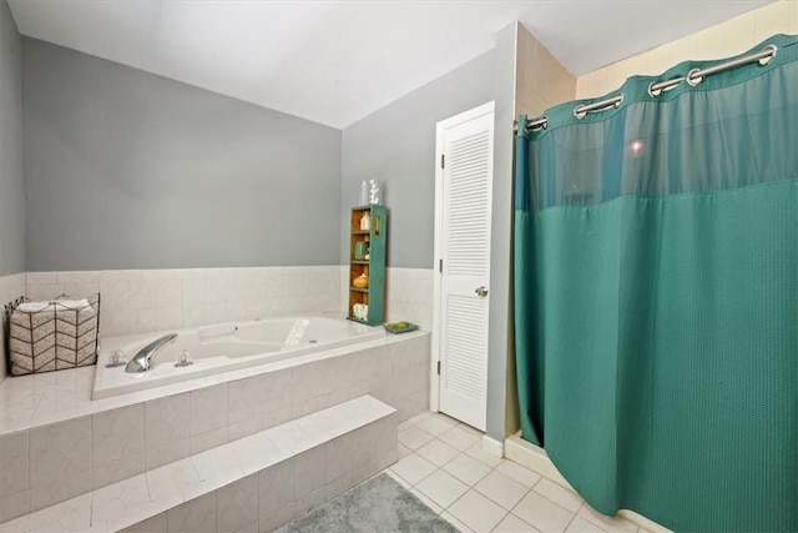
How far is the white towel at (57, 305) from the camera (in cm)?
173.0
